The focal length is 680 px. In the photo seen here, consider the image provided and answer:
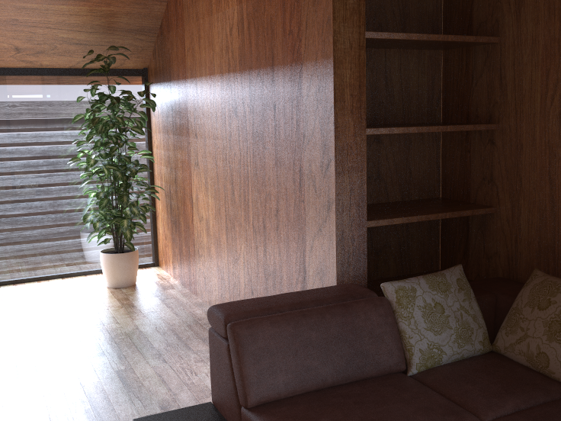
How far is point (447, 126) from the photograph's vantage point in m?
2.86

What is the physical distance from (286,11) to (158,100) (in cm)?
232

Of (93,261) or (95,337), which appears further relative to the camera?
(93,261)

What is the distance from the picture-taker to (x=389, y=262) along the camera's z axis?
333 centimetres

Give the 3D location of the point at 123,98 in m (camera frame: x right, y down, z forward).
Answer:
(-1.09, -0.77, 4.78)

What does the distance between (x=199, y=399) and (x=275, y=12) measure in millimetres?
1743

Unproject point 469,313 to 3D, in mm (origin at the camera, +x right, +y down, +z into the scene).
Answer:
(717, 389, 2516)

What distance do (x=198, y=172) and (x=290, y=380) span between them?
2.32 meters

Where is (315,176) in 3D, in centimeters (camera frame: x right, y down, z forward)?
(15, -14, 282)

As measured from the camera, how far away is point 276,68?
309 cm

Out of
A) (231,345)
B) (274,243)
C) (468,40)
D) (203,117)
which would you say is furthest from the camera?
(203,117)

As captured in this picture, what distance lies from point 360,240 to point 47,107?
3.19 meters

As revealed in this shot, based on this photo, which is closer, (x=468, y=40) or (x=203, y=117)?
(x=468, y=40)

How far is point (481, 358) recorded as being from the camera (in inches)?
97.3

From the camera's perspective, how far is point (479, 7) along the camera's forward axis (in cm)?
302

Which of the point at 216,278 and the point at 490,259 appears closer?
the point at 490,259

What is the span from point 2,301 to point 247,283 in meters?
1.93

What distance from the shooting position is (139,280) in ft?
16.7

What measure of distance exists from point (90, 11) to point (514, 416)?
12.2ft

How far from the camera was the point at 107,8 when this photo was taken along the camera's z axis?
179 inches

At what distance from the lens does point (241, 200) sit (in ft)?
12.0

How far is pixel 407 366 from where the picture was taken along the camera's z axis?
2.41 m

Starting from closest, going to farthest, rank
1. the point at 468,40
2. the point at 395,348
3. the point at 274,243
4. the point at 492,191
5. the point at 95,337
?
the point at 395,348, the point at 468,40, the point at 492,191, the point at 274,243, the point at 95,337
